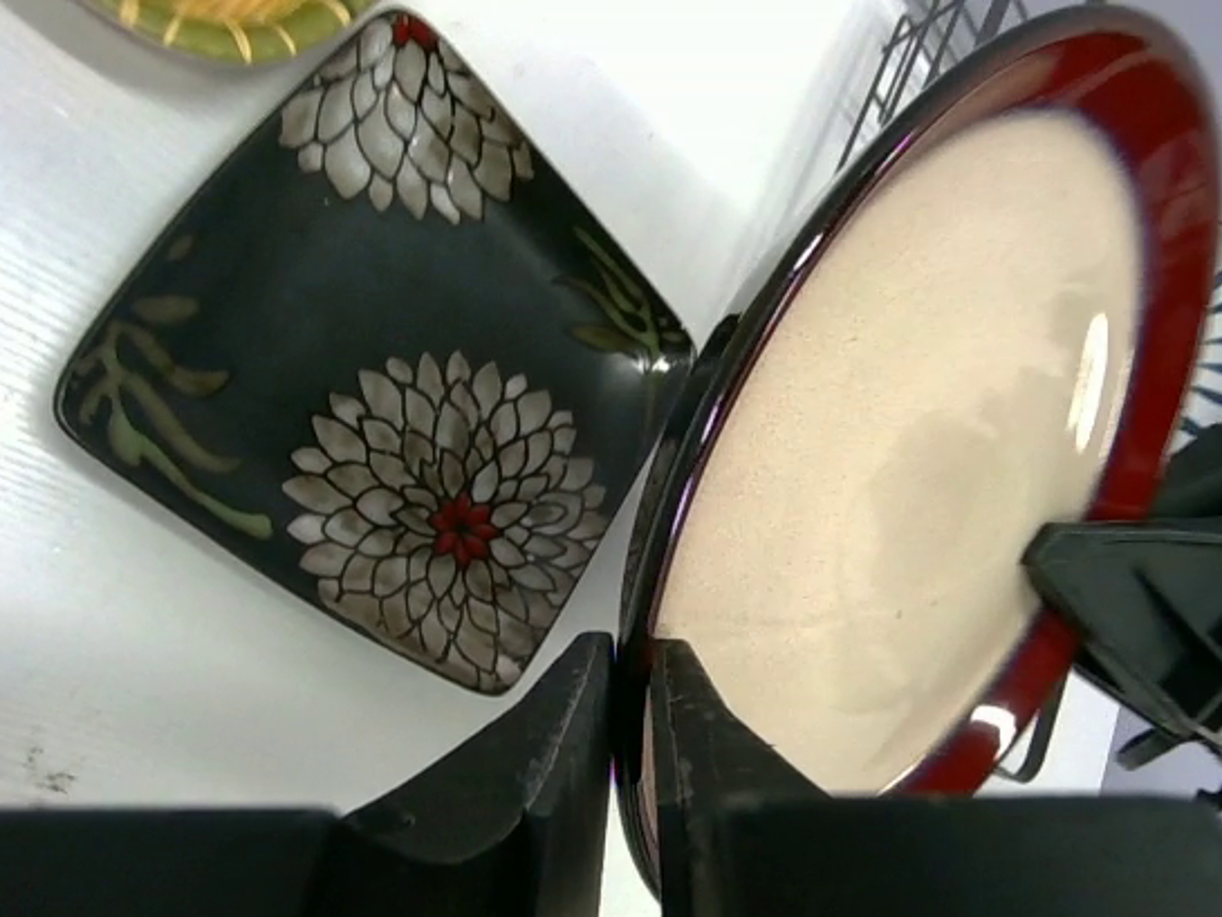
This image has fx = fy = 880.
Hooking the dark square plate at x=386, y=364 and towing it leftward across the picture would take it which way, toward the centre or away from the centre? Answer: away from the centre
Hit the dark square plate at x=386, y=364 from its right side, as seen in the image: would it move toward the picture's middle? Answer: no
